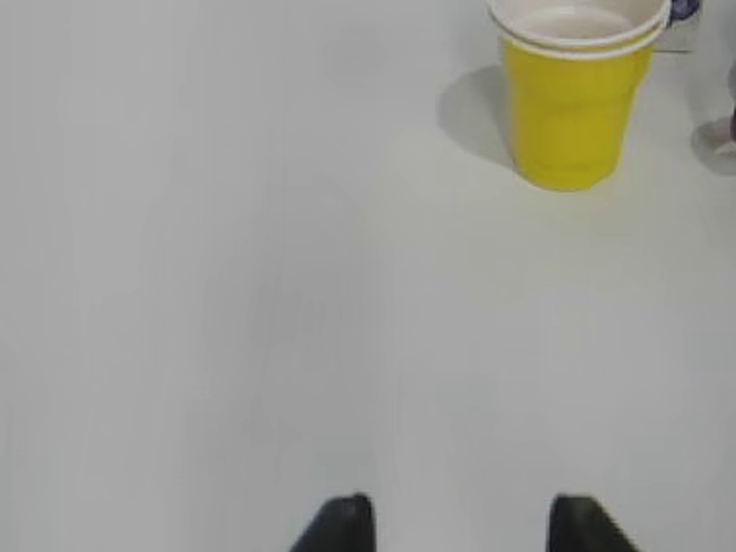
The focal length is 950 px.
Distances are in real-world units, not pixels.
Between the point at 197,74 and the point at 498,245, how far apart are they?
0.194m

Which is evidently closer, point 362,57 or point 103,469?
point 103,469

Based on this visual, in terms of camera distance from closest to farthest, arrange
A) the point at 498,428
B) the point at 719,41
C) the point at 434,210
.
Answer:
the point at 498,428
the point at 434,210
the point at 719,41

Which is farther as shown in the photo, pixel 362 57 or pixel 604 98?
pixel 362 57

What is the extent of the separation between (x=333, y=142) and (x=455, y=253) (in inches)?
3.68

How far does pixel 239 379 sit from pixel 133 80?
207 mm

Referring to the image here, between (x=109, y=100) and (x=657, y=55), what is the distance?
10.80 inches

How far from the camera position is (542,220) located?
15.92 inches

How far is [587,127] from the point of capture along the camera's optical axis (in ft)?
1.269

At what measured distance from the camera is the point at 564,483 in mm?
317

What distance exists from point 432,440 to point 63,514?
126 mm

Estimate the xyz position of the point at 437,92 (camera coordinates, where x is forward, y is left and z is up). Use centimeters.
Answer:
(47.2, -3.5, 9.0)

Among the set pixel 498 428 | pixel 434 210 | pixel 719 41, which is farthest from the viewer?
pixel 719 41

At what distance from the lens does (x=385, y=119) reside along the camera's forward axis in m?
0.460

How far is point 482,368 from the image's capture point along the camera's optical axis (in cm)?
35.3

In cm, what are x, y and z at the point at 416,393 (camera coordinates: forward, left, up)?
(34.8, -1.8, -4.3)

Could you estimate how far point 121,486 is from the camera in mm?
333

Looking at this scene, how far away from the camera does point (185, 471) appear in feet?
1.096

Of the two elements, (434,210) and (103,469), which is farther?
(434,210)

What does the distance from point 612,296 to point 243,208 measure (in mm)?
164

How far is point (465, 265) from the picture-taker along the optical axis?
390 mm

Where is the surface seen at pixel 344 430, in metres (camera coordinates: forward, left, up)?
(0.340, 0.008, -0.055)

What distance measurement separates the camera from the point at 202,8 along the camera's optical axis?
539 mm
